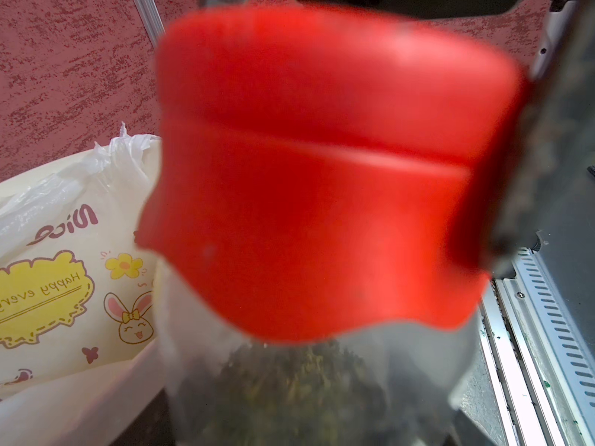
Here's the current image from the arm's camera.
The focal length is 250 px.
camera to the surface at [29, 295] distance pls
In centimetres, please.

22 cm.

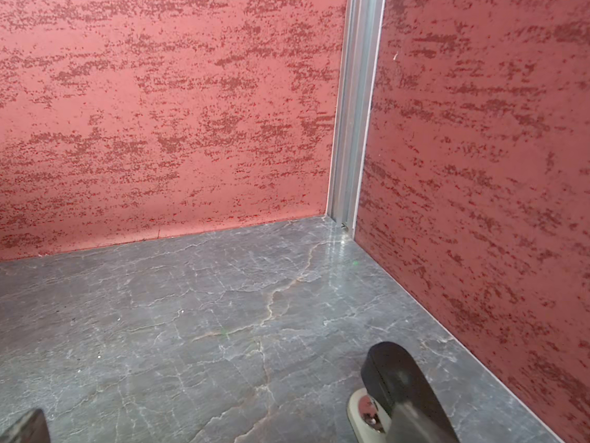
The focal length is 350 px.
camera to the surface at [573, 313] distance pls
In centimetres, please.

31 cm.

